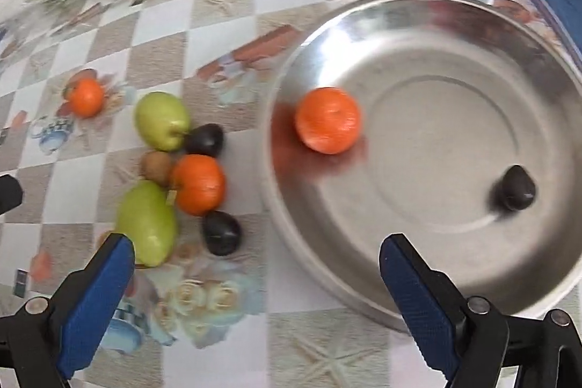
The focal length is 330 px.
The true width of the small orange near 329,113 is 0.039m.
In camera coordinates, the small orange near 329,113 has a depth of 0.183m.
The distance between the lens and the small dark fruit near 222,229 is 0.177m.
